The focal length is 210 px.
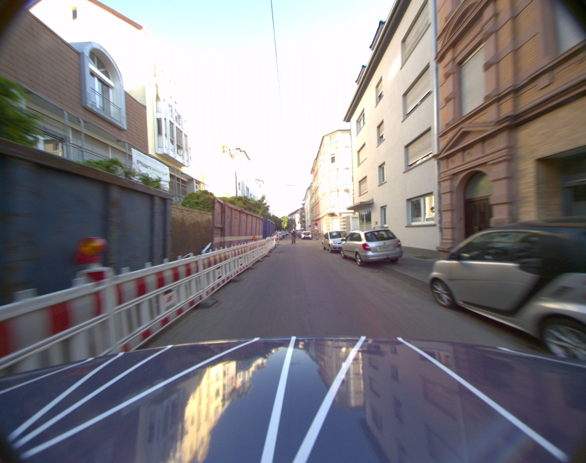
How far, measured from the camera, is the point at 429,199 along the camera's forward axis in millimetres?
9305

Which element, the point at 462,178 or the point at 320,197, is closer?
the point at 462,178

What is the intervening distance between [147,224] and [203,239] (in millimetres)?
7637

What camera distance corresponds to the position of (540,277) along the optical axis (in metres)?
2.35

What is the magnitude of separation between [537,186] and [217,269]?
8.29 meters

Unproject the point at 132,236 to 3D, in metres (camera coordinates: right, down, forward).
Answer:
(-2.50, 0.04, 3.17)

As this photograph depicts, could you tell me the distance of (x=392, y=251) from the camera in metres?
7.71

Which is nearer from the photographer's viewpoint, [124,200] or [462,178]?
[124,200]

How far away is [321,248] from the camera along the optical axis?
18559 mm

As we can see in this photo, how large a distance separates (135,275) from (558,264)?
5471mm

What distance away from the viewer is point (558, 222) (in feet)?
16.4

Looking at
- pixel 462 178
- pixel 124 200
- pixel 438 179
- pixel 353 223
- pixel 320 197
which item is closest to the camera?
pixel 124 200

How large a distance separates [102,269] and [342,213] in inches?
1246

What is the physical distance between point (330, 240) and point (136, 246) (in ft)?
38.7

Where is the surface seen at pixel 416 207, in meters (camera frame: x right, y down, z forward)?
(6.54, -1.42, 11.02)

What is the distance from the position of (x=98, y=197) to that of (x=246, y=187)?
146ft

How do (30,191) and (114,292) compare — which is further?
(114,292)

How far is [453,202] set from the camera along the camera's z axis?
7.51 metres

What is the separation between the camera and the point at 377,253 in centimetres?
768

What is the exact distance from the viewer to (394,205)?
1225cm

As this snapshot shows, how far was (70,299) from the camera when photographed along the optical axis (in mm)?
2158

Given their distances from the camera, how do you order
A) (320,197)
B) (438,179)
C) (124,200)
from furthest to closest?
(320,197) → (438,179) → (124,200)

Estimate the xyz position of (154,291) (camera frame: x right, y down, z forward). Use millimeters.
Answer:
(-2116, 863, 3107)
